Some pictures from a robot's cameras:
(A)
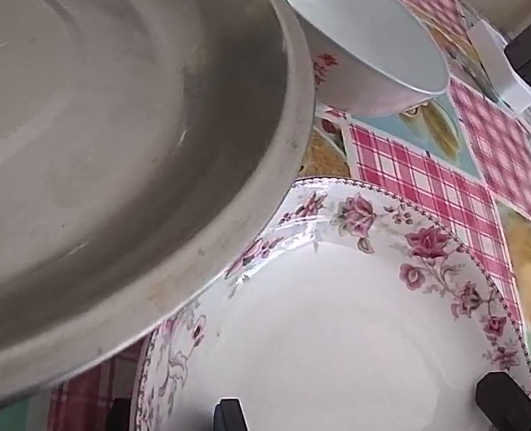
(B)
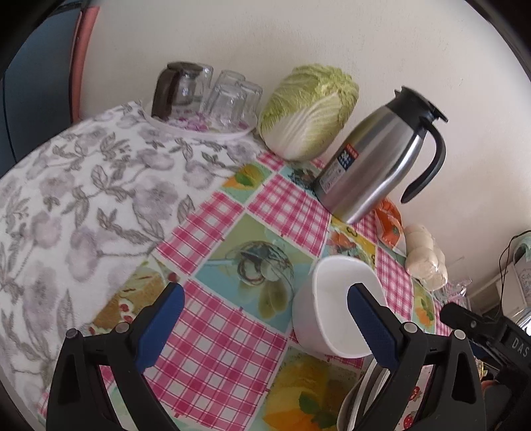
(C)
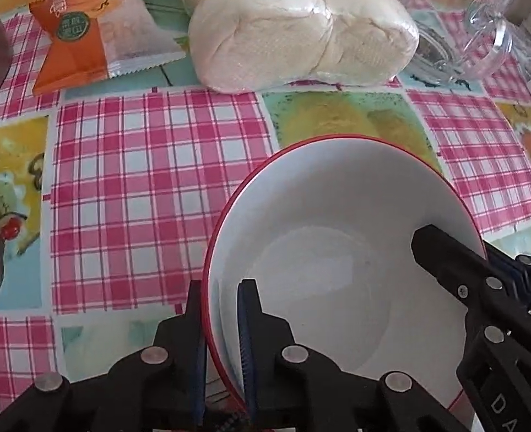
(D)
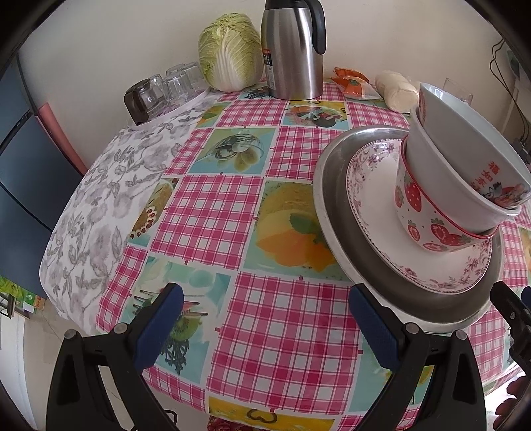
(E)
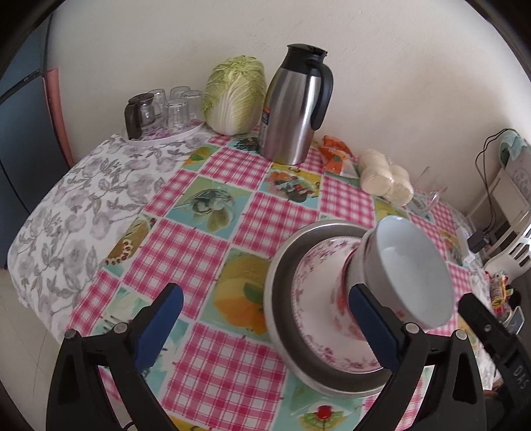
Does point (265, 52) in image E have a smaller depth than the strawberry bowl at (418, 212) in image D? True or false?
false
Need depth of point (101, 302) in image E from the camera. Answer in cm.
19.7 cm
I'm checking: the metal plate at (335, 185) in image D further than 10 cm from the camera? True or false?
true
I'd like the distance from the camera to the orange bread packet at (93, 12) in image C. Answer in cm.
14.8 cm
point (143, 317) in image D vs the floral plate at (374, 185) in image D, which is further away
the floral plate at (374, 185) in image D
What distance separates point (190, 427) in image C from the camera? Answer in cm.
6.7 cm
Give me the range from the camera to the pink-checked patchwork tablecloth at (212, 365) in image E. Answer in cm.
18.8 cm
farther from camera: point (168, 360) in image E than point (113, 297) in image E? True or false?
false
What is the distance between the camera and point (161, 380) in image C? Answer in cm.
7.2 cm
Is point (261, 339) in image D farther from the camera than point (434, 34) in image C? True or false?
false
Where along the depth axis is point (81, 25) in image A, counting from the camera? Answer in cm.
14.0 cm
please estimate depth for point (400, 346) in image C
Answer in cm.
13.9 cm
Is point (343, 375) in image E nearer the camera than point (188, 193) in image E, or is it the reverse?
point (343, 375) in image E
